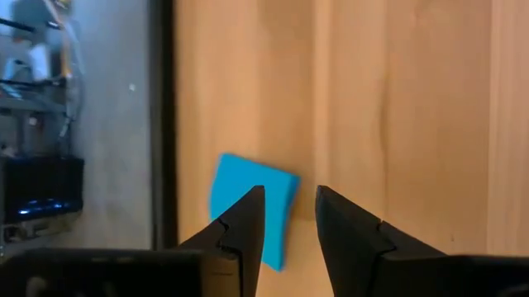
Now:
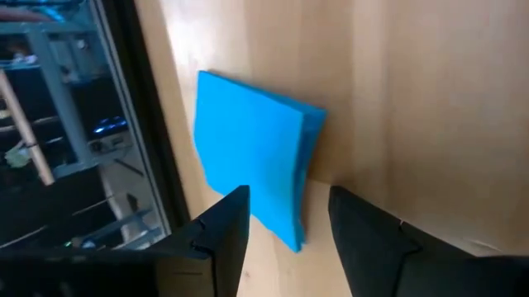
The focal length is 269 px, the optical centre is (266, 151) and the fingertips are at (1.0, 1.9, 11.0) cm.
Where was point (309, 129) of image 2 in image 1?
[294, 185]
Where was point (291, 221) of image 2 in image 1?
[279, 246]
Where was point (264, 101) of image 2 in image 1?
[265, 170]
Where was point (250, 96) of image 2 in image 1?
[257, 167]
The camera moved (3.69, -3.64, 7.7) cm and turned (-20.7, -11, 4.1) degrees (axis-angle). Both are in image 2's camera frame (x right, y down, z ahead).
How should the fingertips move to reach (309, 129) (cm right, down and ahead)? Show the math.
Match in image 1: (294, 185)
Lens distortion: small
With the camera's turn undone = (294, 185) rotated by (20.7, 11, -4.1) degrees = (349, 81)
Shift in y = 81 - 129 = -48 px
Pixels from centre = 81 - 151 = -70 px
Depth = (focal length × move down - pixels from centre × move ahead) / shift = (269 × (-3.64) - (-70) × 7.7) / (-48) = (-979.16 - (-539)) / (-48) = -440.16 / (-48) = 9.2 cm
Right of the camera = (x - centre x) × depth / focal length = (309 - 266) × 9.2 / 269 = 1.5 cm
Down from the camera = (y - centre y) × depth / focal length = (129 - 151) × 9.2 / 269 = -0.8 cm
Offset = (right, down, depth) - fingertips = (1.5, -0.8, 9.2) - (1.0, 1.9, 11.0) = (0.5, -2.7, -1.8) cm
Would the fingertips close on that exact spot? no
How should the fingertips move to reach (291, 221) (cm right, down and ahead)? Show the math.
Match in image 1: (279, 246)
Lens distortion: small
With the camera's turn undone = (279, 246) rotated by (20.7, 11, -4.1) degrees = (333, 143)
Shift in y = 143 - 221 = -78 px
Pixels from centre = 143 - 151 = -8 px
Depth = (focal length × move down - pixels from centre × move ahead) / shift = (269 × (-3.64) - (-8) × 7.7) / (-78) = (-979.16 - (-61.6)) / (-78) = -917.56 / (-78) = 11.8 cm
Right of the camera = (x - centre x) × depth / focal length = (291 - 266) × 11.8 / 269 = 1.1 cm
Down from the camera = (y - centre y) × depth / focal length = (221 - 151) × 11.8 / 269 = 3.1 cm
Offset = (right, down, depth) - fingertips = (1.1, 3.1, 11.8) - (1.0, 1.9, 11.0) = (0.1, 1.2, 0.8) cm
Would the fingertips close on that exact spot? maybe
